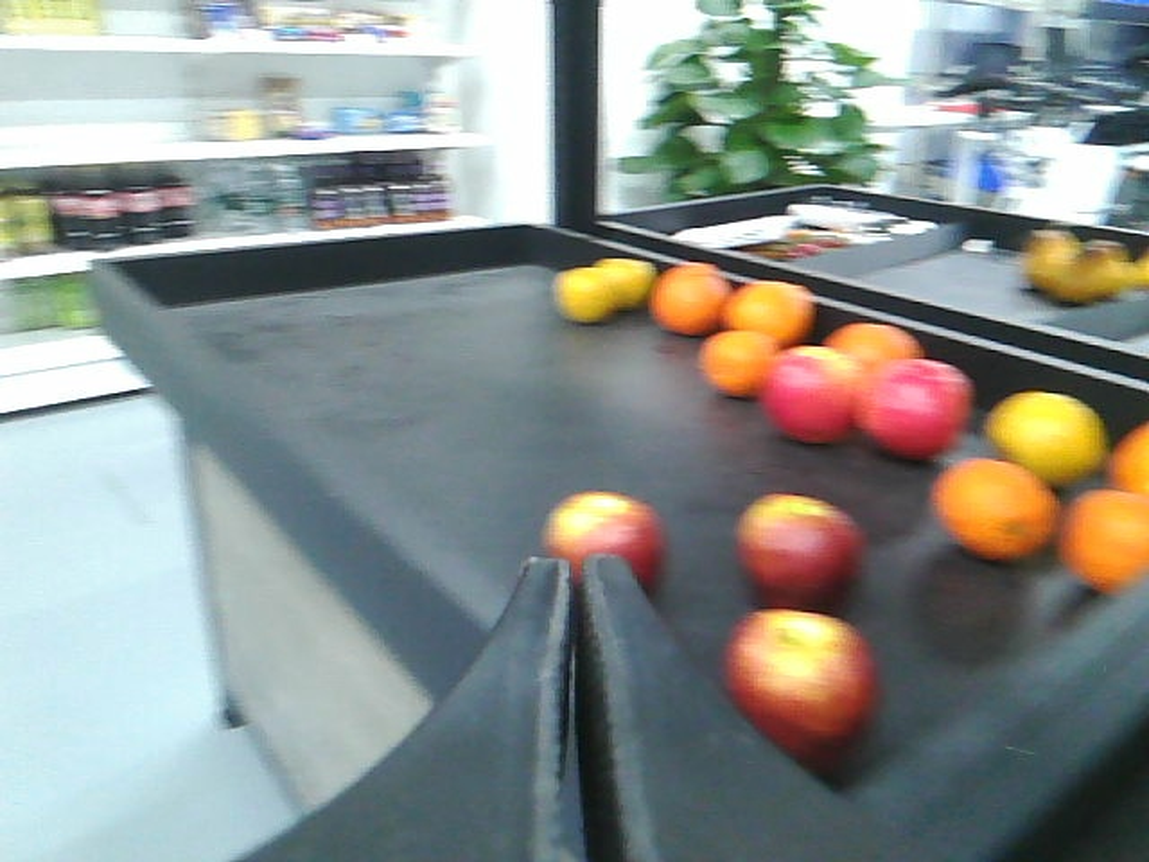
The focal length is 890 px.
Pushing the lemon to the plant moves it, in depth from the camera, farther
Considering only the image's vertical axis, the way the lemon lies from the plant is down.
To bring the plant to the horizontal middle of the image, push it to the left.
